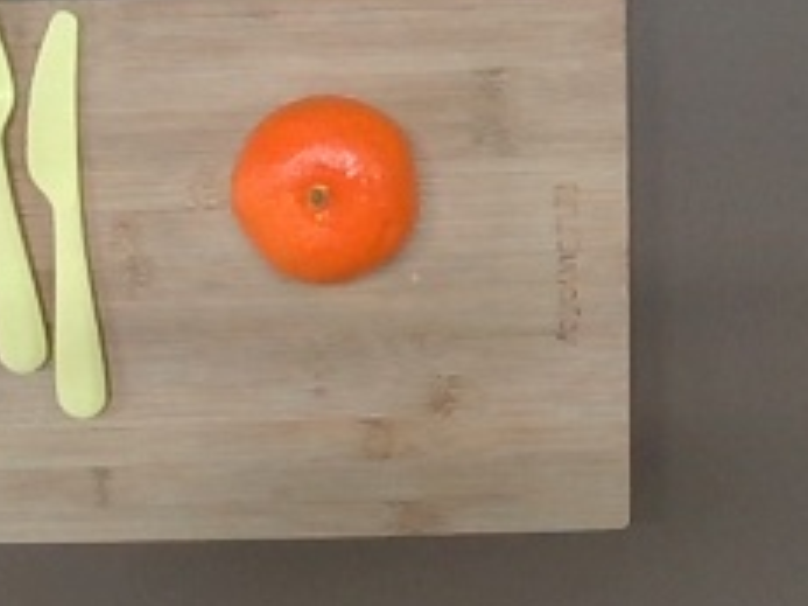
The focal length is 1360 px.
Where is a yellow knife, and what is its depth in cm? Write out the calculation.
Pixel: (54, 110)
Opposite edges: (47, 30), (78, 414)
Size in the image = sqrt((78 - 47)**2 + (414 - 30)**2) = 385 px
Real size ~ 16.4 cm
Depth = focal length * real size / size in the image = 1360 * 16.4 / 385 = 57.9 cm
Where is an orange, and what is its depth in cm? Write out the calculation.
Pixel: (323, 197)
Opposite edges: (232, 189), (417, 189)
Size in the image = 417 - 232 = 185 px
Real size ~ 7.3 cm
Depth = focal length * real size / size in the image = 1360 * 7.3 / 185 = 53.7 cm
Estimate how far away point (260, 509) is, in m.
0.593
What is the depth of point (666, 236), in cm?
58.8
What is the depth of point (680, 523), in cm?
60.6
